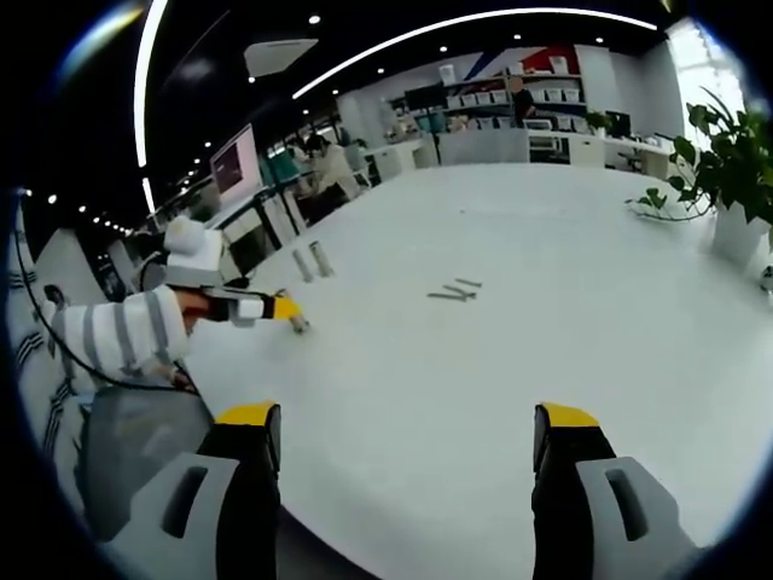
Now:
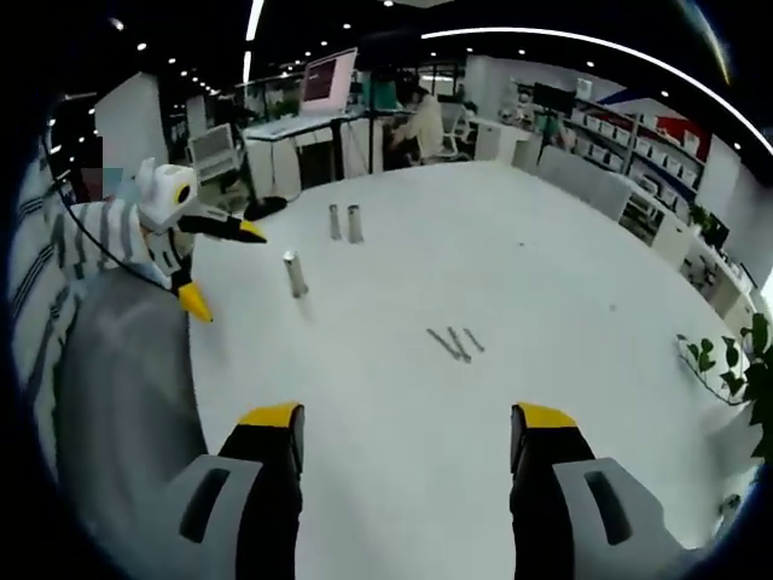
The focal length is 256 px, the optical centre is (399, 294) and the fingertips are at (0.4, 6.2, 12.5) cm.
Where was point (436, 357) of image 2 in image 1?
[447, 308]
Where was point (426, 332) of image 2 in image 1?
[428, 297]
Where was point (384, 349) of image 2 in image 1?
[402, 325]
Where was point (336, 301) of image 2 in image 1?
[337, 318]
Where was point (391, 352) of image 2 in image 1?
[409, 323]
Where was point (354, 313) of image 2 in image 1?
[359, 317]
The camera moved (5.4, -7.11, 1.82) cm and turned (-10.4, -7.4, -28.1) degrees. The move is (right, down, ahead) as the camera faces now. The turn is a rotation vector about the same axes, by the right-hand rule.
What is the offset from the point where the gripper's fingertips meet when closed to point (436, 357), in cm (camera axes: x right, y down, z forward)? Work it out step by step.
In image 1: (447, 308)
Lens distortion: small
Without the rotation = (447, 308) rotated by (10.4, 7.4, 28.1) degrees = (479, 293)
Disparity in y = 293 − 357 = -64 px
Pixels from centre = 293 − 294 = -1 px
Depth = (focal length × move down − pixels from centre × move ahead) / disparity = (256 × (-7.11) − (-1) × 1.82) / (-64) = (-1820.16 − (-1.82)) / (-64) = -1818.34 / (-64) = 28.4 cm
Right of the camera ≈ 4.2 cm
Down from the camera ≈ 7.2 cm
Offset = (right, down, depth) − fingertips = (4.2, 7.2, 28.4) − (0.4, 6.2, 12.5) = (3.8, 1.0, 15.9) cm
Would closing now pinch that exact spot? no
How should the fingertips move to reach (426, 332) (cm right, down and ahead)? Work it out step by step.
In image 1: (428, 297)
Lens distortion: small
Without the rotation = (428, 297) rotated by (10.4, 7.4, 28.1) degrees = (468, 274)
Disparity in y = 274 − 332 = -58 px
Pixels from centre = 274 − 294 = -20 px
Depth = (focal length × move down − pixels from centre × move ahead) / disparity = (256 × (-7.11) − (-20) × 1.82) / (-58) = (-1820.16 − (-36.4)) / (-58) = -1783.76 / (-58) = 30.8 cm
Right of the camera ≈ 3.3 cm
Down from the camera ≈ 4.7 cm
Offset = (right, down, depth) − fingertips = (3.3, 4.7, 30.8) − (0.4, 6.2, 12.5) = (2.9, -1.5, 18.3) cm
Would closing now pinch that exact spot? no
